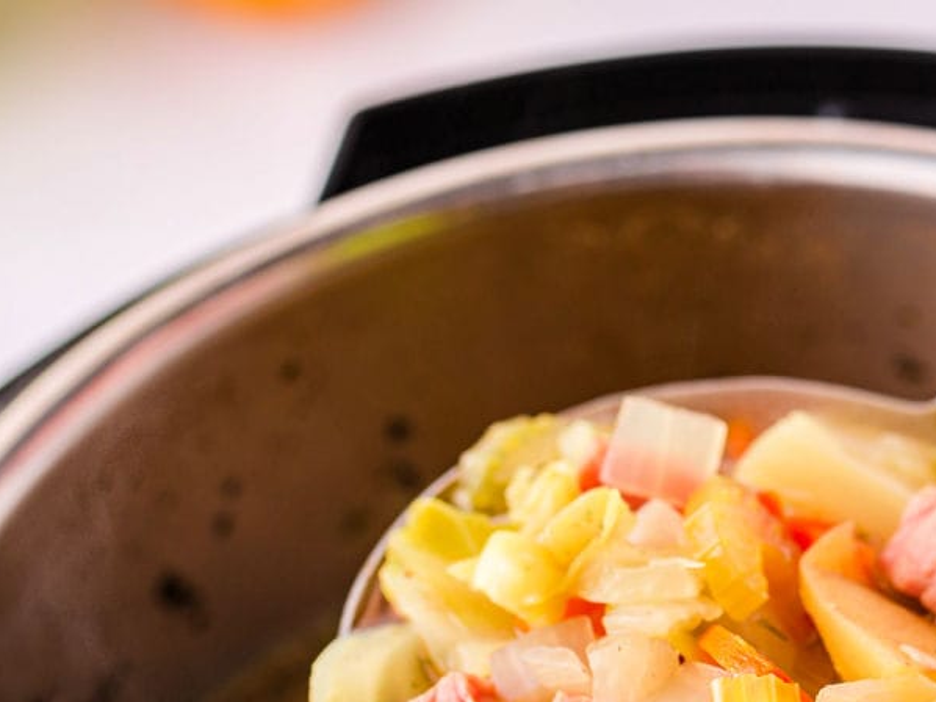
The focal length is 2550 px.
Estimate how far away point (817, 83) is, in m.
0.397
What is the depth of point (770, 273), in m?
0.383
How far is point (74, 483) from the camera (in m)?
0.347
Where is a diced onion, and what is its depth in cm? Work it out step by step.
Position in the image: (661, 450)
Edge pixels: (603, 455), (723, 444)
Size in the image = √((723 - 603)² + (455 - 444)²) = 121 px
True size ≈ 1.5 cm
Distance = focal length · true size / size in the image = 2550 · 1.5 / 121 = 31.6 cm
